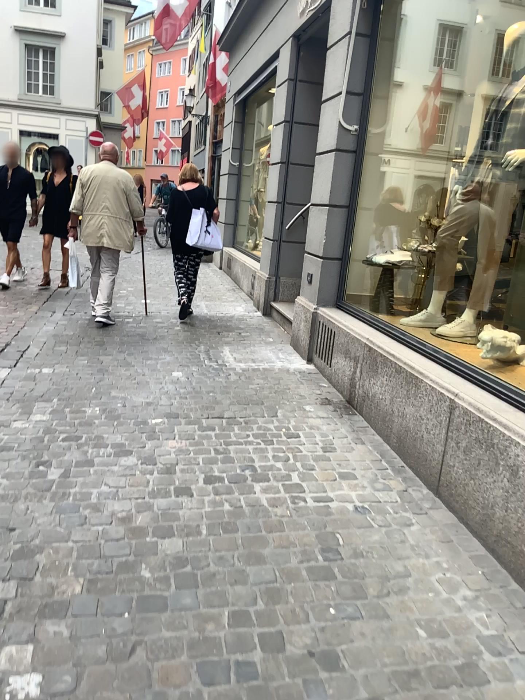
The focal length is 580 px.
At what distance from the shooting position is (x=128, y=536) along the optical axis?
227cm

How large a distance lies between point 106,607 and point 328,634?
0.72m

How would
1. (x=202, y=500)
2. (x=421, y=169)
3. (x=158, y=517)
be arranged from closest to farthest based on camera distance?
1. (x=158, y=517)
2. (x=202, y=500)
3. (x=421, y=169)

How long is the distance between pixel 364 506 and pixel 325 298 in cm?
242

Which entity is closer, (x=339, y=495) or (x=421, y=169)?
(x=339, y=495)

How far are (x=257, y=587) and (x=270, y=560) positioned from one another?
17 centimetres

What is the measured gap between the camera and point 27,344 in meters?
4.67

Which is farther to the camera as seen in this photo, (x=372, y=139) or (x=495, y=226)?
(x=372, y=139)

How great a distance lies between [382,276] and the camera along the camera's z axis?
4.84 m

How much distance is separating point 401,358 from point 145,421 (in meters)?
1.52

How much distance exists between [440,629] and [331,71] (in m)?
3.92

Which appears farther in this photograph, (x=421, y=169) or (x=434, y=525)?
(x=421, y=169)

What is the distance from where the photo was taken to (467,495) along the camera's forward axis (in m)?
2.52

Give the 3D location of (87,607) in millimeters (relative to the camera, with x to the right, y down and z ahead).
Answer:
(-564, 858, 1881)

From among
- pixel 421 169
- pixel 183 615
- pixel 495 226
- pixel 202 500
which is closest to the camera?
pixel 183 615

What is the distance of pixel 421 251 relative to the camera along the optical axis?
474 centimetres

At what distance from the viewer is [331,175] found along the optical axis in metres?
4.49

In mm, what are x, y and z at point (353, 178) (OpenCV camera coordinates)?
(701, -1264, 4457)

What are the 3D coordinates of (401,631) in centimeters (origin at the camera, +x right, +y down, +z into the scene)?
(46, 94, 188)

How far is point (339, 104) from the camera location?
4355 millimetres

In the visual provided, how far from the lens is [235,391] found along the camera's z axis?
4.01 metres

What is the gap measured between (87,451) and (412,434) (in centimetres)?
168

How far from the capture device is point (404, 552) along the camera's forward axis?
2.30m
